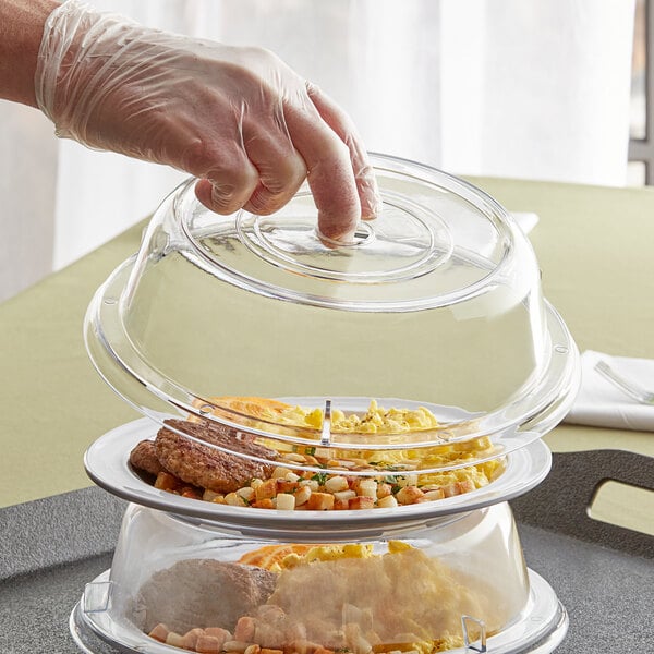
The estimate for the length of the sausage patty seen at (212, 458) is 0.07m.
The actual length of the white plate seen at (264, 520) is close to 0.24m.
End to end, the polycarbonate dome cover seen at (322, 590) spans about 0.25m.
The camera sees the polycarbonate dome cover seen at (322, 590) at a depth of 0.92m.
